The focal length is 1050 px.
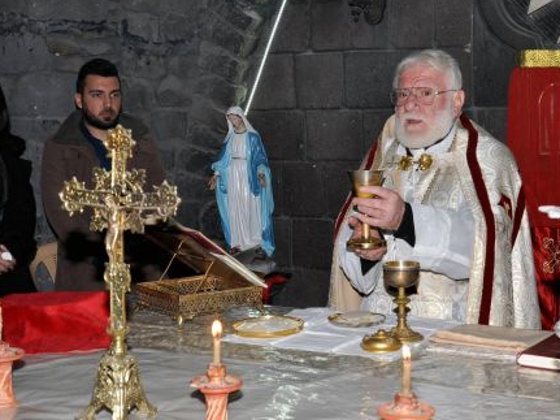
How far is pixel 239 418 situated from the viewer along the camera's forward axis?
2396 millimetres

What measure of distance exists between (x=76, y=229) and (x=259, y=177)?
70.5 inches

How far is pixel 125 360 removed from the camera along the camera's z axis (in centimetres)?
236

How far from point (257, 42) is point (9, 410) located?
16.0ft

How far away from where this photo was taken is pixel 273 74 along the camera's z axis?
710 cm

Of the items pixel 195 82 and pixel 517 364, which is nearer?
pixel 517 364

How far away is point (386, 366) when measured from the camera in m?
2.84

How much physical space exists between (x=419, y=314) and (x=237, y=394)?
1.54 m

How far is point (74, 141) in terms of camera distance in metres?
5.27

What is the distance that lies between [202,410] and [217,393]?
26 cm

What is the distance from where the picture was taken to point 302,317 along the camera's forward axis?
346 cm

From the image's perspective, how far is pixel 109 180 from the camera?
7.85ft

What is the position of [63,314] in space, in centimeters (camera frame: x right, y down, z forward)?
(-66, 32, 321)

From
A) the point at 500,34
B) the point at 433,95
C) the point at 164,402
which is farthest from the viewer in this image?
the point at 500,34

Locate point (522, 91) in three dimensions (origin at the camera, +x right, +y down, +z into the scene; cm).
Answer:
(124, -60, 532)

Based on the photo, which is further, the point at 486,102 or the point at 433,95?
the point at 486,102

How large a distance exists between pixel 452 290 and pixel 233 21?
333 cm

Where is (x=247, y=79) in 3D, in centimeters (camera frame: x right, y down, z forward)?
(-22, -89, 715)

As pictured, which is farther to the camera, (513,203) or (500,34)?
(500,34)

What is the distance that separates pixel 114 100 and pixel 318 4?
2.03 meters

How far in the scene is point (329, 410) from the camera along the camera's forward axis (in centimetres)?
245

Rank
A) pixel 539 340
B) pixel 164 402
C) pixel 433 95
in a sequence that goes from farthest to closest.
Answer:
pixel 433 95 > pixel 539 340 > pixel 164 402

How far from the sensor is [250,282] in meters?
3.51
